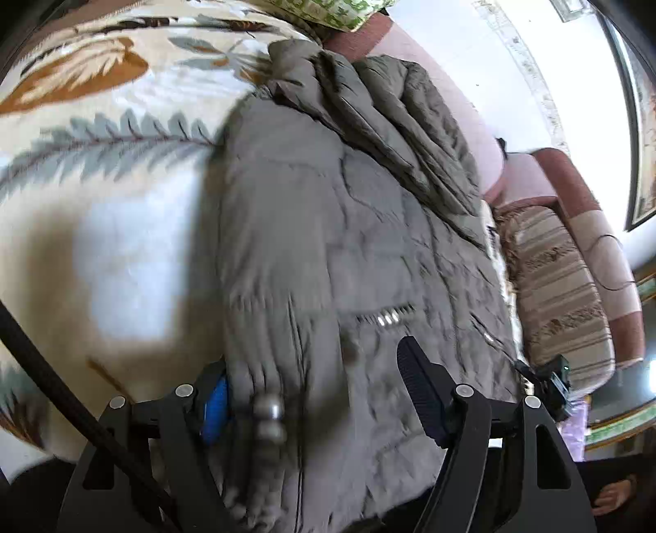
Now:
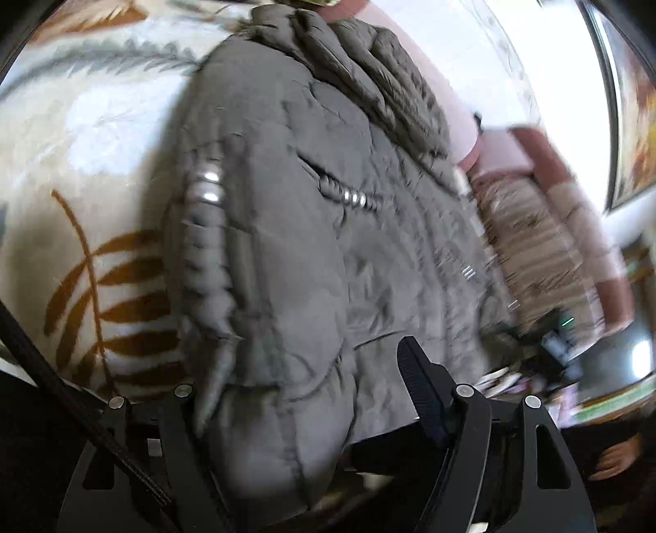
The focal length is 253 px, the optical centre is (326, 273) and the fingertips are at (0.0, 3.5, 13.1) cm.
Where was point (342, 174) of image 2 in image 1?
[377, 301]
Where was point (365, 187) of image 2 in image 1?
[398, 299]
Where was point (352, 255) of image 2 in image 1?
[382, 381]
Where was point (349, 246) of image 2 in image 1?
[380, 372]
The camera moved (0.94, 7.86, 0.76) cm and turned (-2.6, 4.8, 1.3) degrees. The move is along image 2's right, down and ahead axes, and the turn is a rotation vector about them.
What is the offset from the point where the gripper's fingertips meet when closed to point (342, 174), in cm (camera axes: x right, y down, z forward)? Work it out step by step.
Match in image 1: (377, 301)
Lens distortion: small
Without the rotation = (377, 301) rotated by (2.6, -4.8, -1.3) degrees = (356, 288)
Shift in y = 288 - 174 = 114 px
Pixels from centre = 288 - 273 = 15 px
Depth = (focal length * move down - pixels from centre * move ahead) / shift = (253 * 7.86 - 15 * 0.76) / 114 = (1988.58 - 11.4) / 114 = 1977.18 / 114 = 17.3 cm
Right of the camera: about 1.2 cm
Down from the camera: about -7.2 cm
From the fingertips = (right, down, depth) - fingertips = (1.2, -7.2, 17.3) - (0.0, 3.5, 13.1) = (1.2, -10.7, 4.2) cm
Would closing now pinch that exact spot? no
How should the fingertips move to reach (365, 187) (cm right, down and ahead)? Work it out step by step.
Match in image 1: (398, 299)
Lens distortion: small
Without the rotation = (398, 299) rotated by (2.6, -4.8, -1.3) degrees = (376, 286)
Shift in y = 286 - 187 = 99 px
Pixels from centre = 286 - 273 = 13 px
Depth = (focal length * move down - pixels from centre * move ahead) / shift = (253 * 7.86 - 13 * 0.76) / 99 = (1988.58 - 9.88) / 99 = 1978.7 / 99 = 20.0 cm
Right of the camera: about 3.2 cm
Down from the camera: about -7.2 cm
From the fingertips = (right, down, depth) - fingertips = (3.2, -7.2, 20.0) - (0.0, 3.5, 13.1) = (3.2, -10.7, 6.9) cm
Would closing now pinch that exact spot? no
